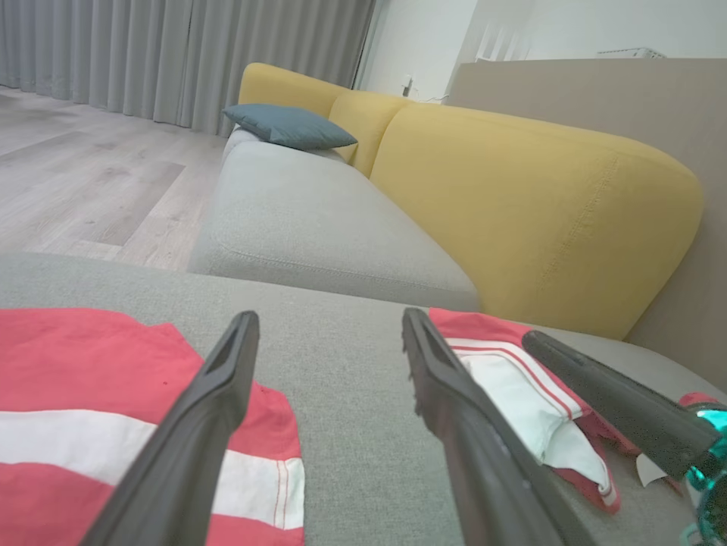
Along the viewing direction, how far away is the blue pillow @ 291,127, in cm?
160.4 cm.
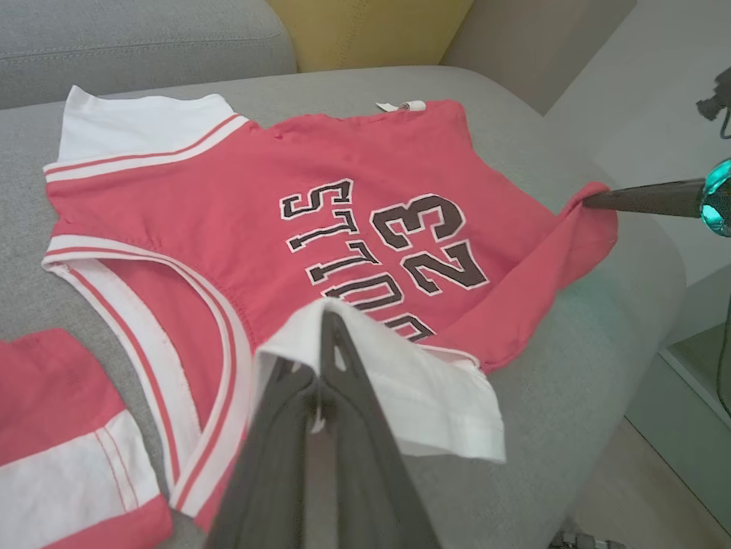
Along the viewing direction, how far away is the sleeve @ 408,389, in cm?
11.2 cm.
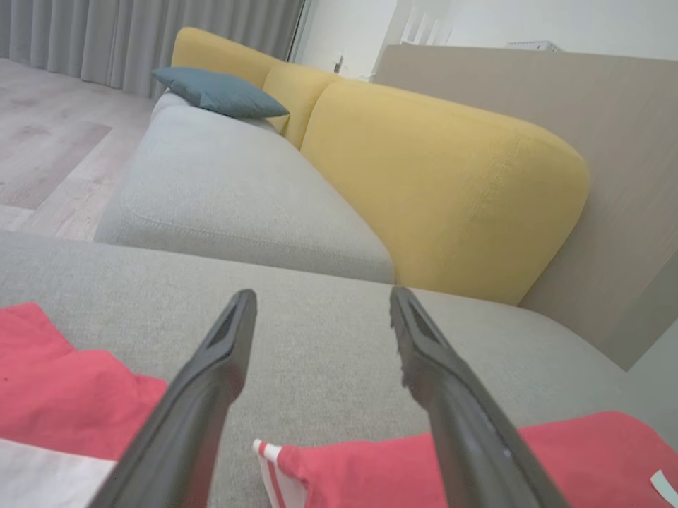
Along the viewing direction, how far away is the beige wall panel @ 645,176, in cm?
69.9 cm.
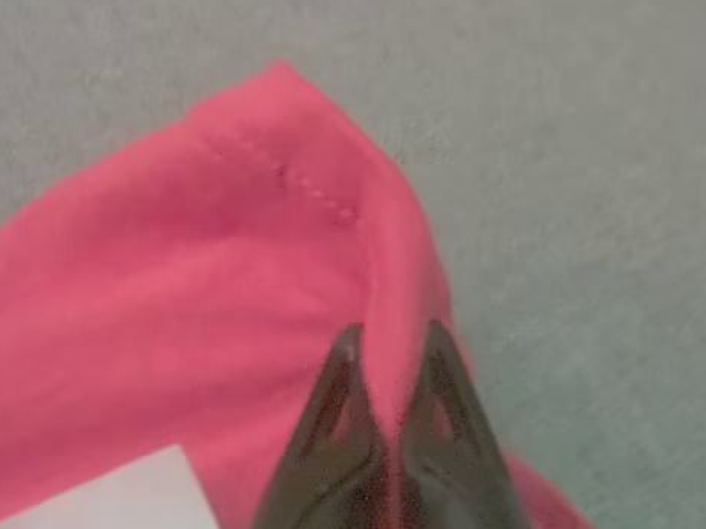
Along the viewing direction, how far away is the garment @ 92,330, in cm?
14.6 cm.
